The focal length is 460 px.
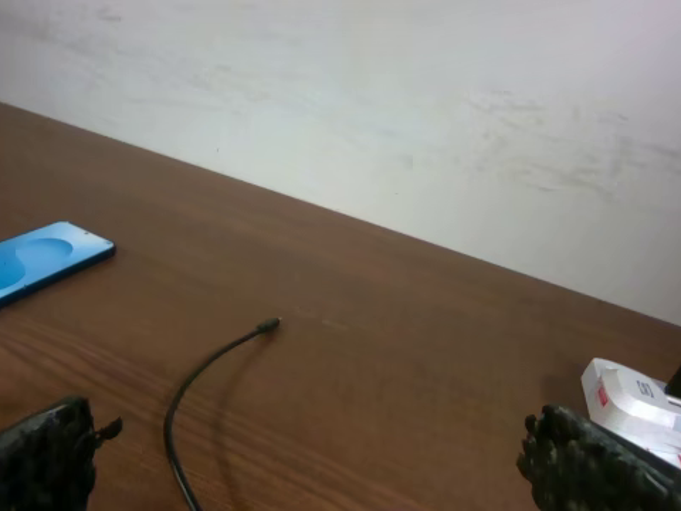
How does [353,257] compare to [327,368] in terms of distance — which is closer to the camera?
[327,368]

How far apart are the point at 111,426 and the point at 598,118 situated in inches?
21.92

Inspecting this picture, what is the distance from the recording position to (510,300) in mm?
544

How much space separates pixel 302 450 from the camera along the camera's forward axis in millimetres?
294

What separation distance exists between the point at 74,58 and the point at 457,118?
1.855 feet

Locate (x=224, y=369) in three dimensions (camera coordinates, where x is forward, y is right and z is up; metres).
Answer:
(0.338, -0.086, -0.085)

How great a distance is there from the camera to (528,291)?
0.574m

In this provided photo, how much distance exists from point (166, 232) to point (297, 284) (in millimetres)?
159

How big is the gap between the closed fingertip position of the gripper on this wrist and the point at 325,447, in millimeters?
226

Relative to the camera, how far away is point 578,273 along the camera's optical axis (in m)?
0.597

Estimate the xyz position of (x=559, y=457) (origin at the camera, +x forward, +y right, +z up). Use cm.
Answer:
(8.8, 4.1, -3.8)

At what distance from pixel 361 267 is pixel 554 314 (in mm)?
228

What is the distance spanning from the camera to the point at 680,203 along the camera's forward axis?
21.07 inches

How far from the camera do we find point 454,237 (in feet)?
2.039

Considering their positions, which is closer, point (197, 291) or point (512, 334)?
point (197, 291)

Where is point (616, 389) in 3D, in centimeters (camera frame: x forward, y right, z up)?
(34.5, 20.1, -9.8)

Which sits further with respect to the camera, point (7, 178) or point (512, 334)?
point (7, 178)

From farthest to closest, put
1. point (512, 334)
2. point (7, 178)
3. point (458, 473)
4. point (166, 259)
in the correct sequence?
point (7, 178)
point (512, 334)
point (166, 259)
point (458, 473)

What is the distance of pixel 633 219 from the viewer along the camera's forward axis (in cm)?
55.5

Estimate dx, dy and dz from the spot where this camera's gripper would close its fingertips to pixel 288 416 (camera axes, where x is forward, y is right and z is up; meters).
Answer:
(0.221, -0.031, -0.076)

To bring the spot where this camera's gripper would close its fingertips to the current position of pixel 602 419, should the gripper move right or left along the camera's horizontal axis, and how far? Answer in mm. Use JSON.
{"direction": "right", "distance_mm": 200}

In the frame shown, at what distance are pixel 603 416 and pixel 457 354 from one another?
0.121 meters

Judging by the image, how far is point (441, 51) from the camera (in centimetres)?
53.7

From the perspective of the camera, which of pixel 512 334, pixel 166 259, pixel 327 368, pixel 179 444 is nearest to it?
pixel 179 444

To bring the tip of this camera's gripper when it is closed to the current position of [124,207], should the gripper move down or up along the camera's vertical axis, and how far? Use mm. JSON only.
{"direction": "up", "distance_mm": 90}

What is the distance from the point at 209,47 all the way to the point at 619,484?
2.159ft

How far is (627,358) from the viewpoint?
0.492 meters
